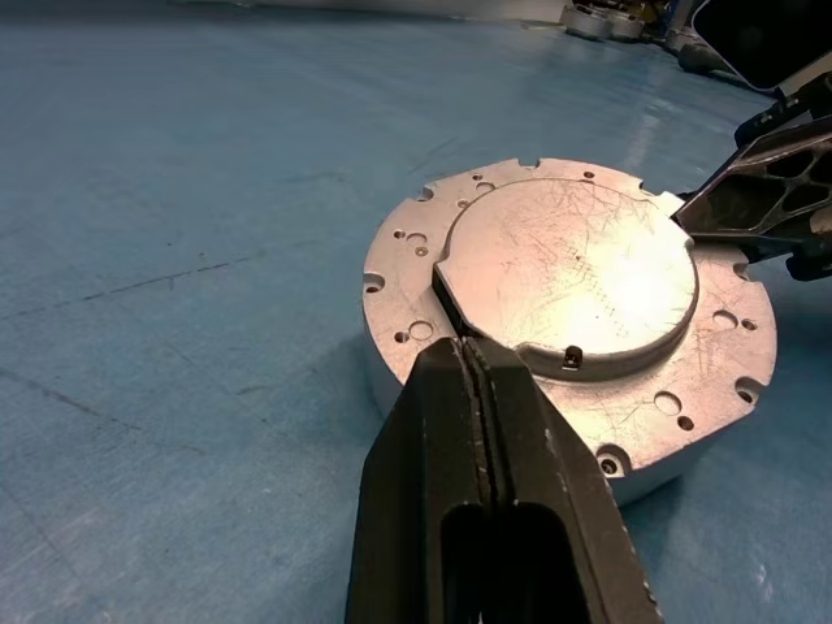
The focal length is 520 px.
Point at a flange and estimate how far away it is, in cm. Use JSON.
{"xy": [642, 330], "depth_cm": 11.0}
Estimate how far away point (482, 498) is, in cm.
6.1
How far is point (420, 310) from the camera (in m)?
0.121
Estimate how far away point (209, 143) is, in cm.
25.0
